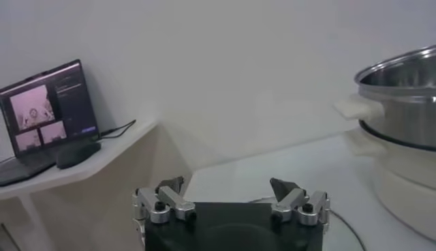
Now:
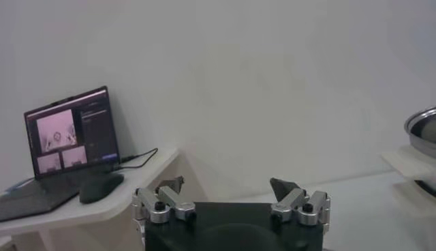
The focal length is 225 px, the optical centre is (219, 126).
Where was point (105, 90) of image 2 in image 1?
[79, 63]
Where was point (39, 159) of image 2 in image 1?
[17, 137]
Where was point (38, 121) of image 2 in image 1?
[12, 98]
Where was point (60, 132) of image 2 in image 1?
[36, 109]
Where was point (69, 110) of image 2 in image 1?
[43, 86]
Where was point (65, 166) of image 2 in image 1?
[45, 142]
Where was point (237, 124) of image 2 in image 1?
[212, 92]
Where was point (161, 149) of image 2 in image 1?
[139, 119]
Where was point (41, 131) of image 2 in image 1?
[16, 109]
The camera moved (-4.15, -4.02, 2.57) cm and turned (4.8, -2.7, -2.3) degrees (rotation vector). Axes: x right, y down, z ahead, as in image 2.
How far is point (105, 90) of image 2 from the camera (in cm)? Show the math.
Match in image 1: (79, 63)
Lens distortion: small
Corrected for the turn = (79, 63) rotated by (-4.8, 2.7, 2.3) degrees = (98, 79)
Disparity in y = 79 - 90 = -11 px
Pixels from centre = 79 - 126 = -47 px
Depth = (focal length · move down - pixels from centre · move ahead) / disparity = (225 · (-4.02) - (-47) · 2.57) / (-11) = (-904.5 - (-120.79)) / (-11) = -783.71 / (-11) = 71.2 cm
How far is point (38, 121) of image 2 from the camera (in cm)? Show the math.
Match in image 1: (12, 98)
Lens distortion: small
Corrected for the turn = (12, 98) rotated by (-4.8, 2.7, 2.3) degrees = (33, 110)
Disparity in y = 110 - 121 = -11 px
Pixels from centre = 110 - 126 = -16 px
Depth = (focal length · move down - pixels from centre · move ahead) / disparity = (225 · (-4.02) - (-16) · 2.57) / (-11) = (-904.5 - (-41.12)) / (-11) = -863.38 / (-11) = 78.5 cm
